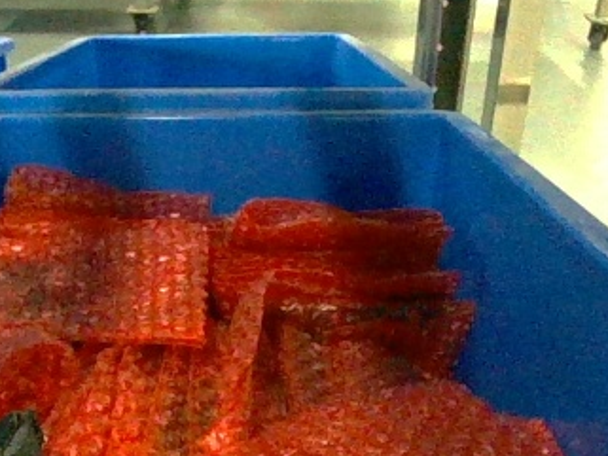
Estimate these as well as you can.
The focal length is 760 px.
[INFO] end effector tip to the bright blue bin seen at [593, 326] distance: 223 millimeters
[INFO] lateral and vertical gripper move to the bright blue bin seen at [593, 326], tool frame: right by 112 millimeters / down by 98 millimeters
